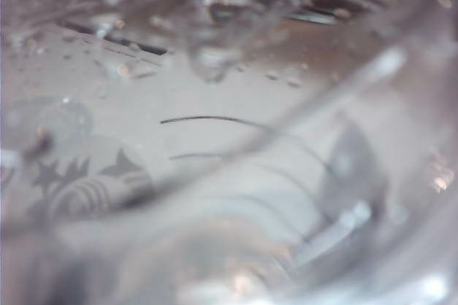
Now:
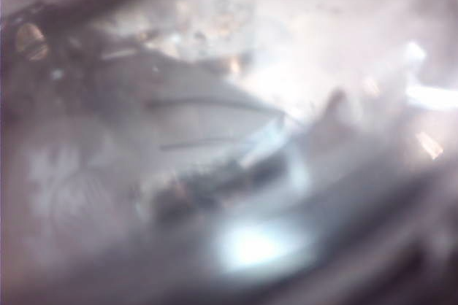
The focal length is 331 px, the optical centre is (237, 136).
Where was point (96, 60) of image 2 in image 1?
out of view
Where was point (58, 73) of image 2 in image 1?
out of view
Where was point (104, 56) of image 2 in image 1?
out of view
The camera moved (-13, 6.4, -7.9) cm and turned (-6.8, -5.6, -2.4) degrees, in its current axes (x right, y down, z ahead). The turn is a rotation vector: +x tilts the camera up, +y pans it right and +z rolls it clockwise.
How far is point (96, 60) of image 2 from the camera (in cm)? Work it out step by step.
Same point in image 1: out of view, so can't triangulate
Depth by eye ≈ 28.6 cm
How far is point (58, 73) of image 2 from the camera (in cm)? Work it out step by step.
Same point in image 1: out of view, so can't triangulate
Depth by eye ≈ 27.4 cm
